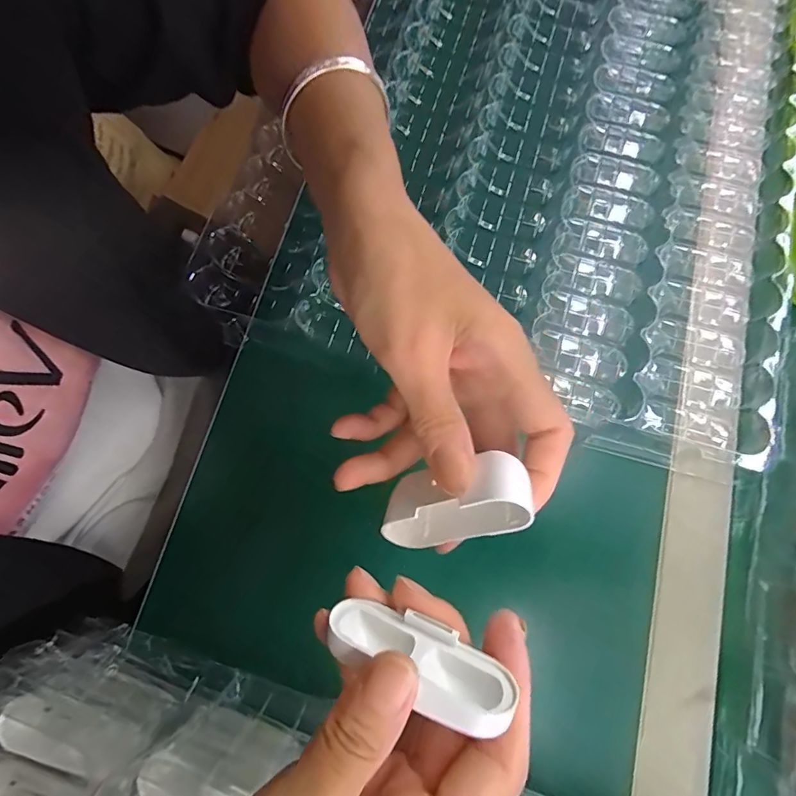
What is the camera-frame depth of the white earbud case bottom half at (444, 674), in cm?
15.6
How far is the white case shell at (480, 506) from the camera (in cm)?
18.9
